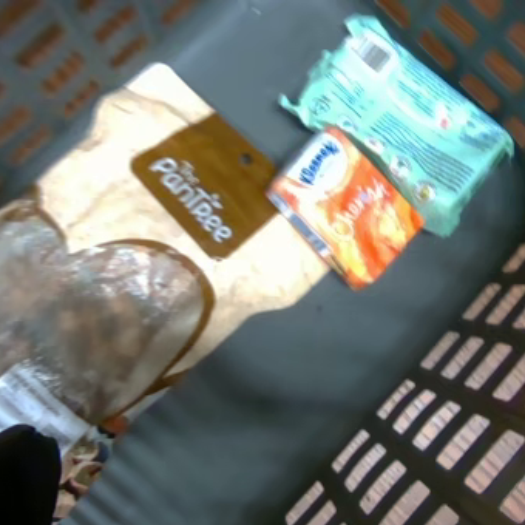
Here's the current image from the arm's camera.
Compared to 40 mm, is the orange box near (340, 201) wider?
yes
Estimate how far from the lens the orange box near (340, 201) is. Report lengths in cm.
26.3 cm
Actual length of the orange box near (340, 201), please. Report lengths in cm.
7.5 cm
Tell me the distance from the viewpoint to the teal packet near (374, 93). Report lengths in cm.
28.0 cm
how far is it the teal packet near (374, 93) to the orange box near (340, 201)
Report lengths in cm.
6.8 cm
